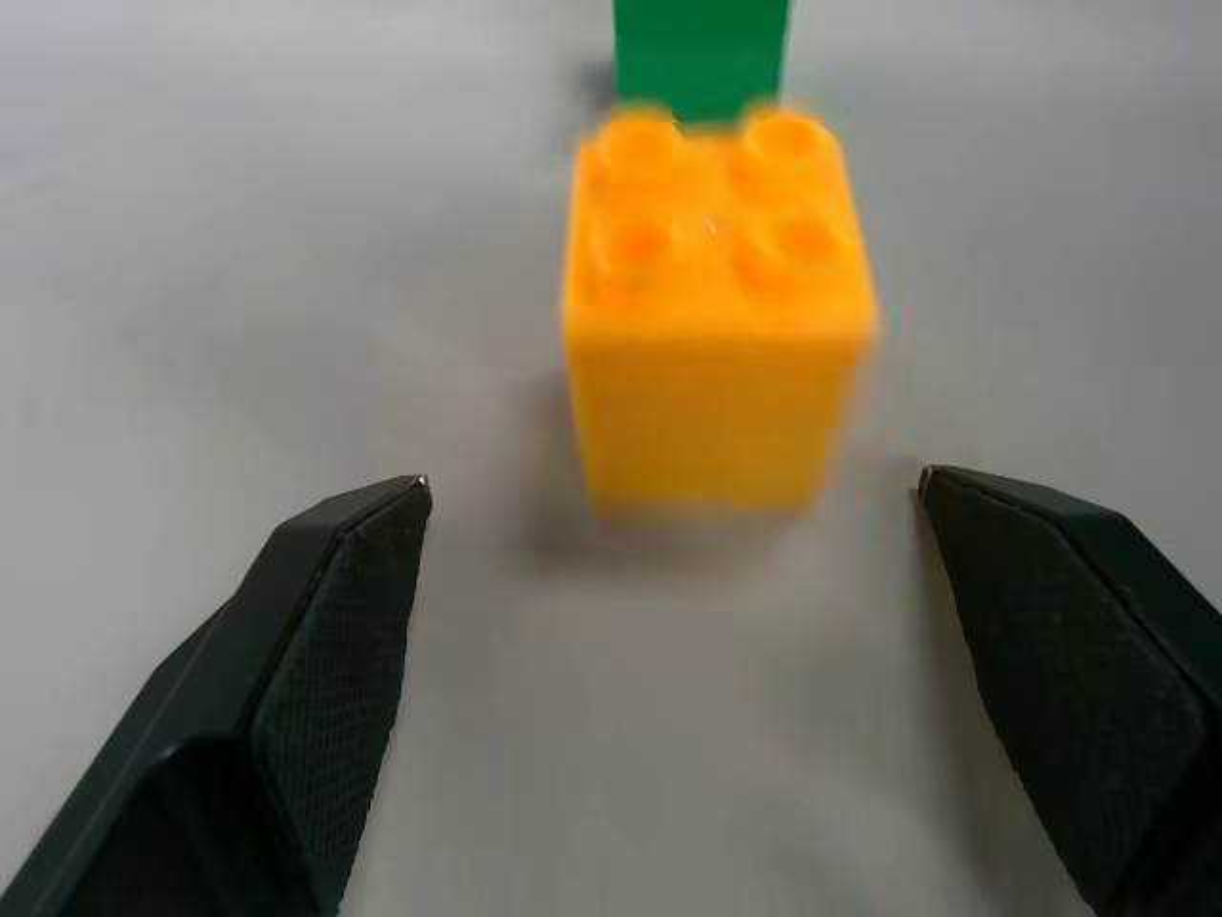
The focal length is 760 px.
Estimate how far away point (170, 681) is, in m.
0.060
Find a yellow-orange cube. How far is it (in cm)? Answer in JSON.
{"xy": [718, 316], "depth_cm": 7.5}
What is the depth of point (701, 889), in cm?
7.5
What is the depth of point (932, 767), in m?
0.080
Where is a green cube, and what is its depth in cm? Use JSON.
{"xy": [697, 46], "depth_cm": 12.9}
